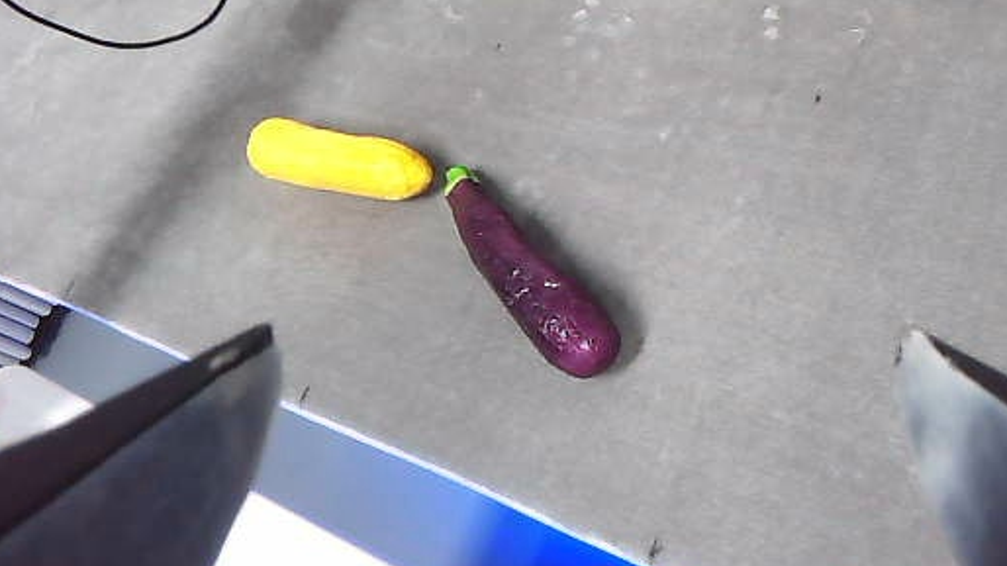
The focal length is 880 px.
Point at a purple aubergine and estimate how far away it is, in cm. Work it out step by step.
Position in the image: (547, 302)
Endpoints: (498, 297), (542, 255)
Size in the image = sqrt((542 - 498)**2 + (297 - 255)**2) = 61 px
Physical size ~ 3.1 cm
Distance = focal length * physical size / size in the image = 880 * 3.1 / 61 = 44.7 cm
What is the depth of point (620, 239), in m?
0.484
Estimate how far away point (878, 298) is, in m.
0.422
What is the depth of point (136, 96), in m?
0.682
